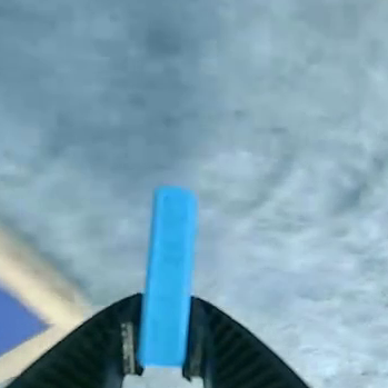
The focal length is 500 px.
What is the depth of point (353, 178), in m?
0.133
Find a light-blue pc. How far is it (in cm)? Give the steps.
Location: (169, 235)
Edge pixels: (160, 365), (178, 188)
Size in the image = sqrt((178 - 160)^2 + (365 - 188)^2) = 178 px
Actual size ≈ 3.8 cm
Distance from the camera = focal length * actual size / size in the image = 500 * 3.8 / 178 = 10.7 cm
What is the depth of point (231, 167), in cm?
13.3
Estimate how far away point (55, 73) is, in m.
0.122
